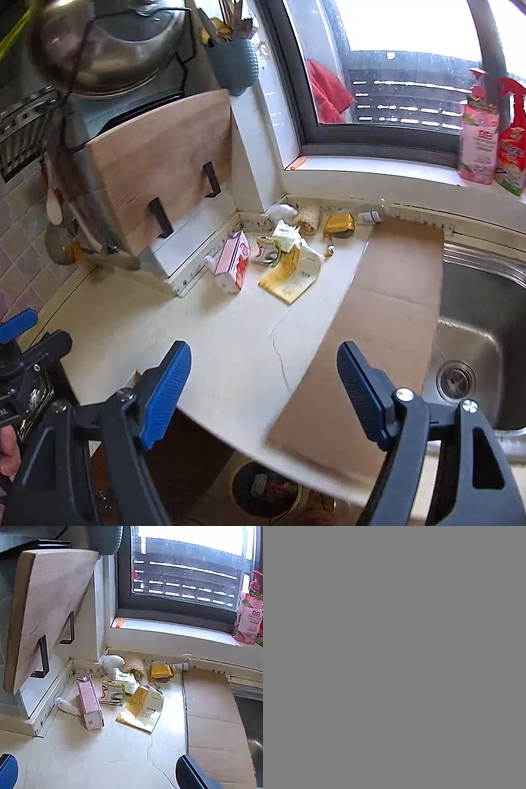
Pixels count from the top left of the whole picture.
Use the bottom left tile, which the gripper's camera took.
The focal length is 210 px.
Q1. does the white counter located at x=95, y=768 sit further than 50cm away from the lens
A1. no

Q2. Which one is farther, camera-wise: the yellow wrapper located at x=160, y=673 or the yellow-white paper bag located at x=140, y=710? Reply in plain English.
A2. Comparing the yellow wrapper located at x=160, y=673 with the yellow-white paper bag located at x=140, y=710, the object at greater depth is the yellow wrapper.

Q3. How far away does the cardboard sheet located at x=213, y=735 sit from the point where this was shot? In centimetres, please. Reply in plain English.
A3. From the lens, the cardboard sheet located at x=213, y=735 is about 43.4cm away.

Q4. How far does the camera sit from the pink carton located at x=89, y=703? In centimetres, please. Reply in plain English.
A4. The z-distance from the camera to the pink carton located at x=89, y=703 is 43.0cm.

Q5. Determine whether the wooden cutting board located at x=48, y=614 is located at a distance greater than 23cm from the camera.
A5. yes

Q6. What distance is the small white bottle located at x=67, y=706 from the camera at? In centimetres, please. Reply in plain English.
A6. From the viewpoint of this photo, the small white bottle located at x=67, y=706 is 46.4cm away.

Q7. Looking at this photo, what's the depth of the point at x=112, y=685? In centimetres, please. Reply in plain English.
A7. The camera is separated from the point at x=112, y=685 by 52.8cm.

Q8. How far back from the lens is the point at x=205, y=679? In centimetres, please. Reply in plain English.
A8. The camera's distance to the point at x=205, y=679 comes out to 64.0cm.

